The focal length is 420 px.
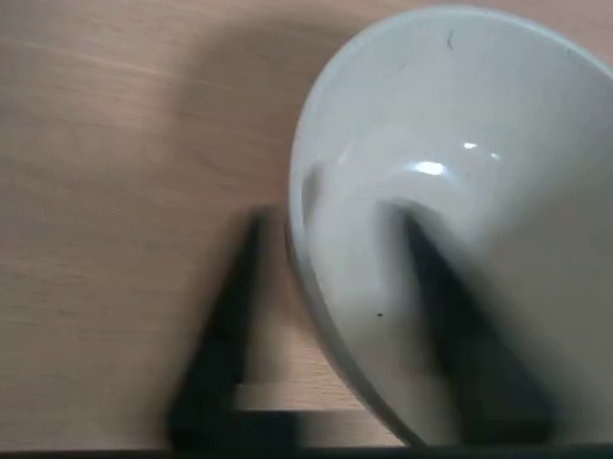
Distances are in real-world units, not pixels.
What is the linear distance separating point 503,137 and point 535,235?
41mm

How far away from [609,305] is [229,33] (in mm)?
173

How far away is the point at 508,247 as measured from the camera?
164mm

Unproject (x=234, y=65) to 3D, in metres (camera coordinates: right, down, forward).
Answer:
(-0.028, -0.063, 0.162)

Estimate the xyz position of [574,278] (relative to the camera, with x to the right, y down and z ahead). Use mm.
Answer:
(100, 18, 156)

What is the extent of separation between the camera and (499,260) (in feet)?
0.538

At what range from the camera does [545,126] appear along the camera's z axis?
5.72 inches

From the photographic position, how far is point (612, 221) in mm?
147

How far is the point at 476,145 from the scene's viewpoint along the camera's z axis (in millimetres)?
156

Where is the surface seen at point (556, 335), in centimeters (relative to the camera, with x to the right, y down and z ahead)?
(9.1, 3.9, 15.1)

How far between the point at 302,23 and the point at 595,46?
18.5 cm

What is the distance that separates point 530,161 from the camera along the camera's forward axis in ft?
0.507

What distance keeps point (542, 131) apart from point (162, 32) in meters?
0.143

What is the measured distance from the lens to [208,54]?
160mm

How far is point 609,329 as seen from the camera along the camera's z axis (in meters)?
0.147

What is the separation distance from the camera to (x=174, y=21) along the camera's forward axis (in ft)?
0.518

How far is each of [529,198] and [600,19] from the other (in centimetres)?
17.9
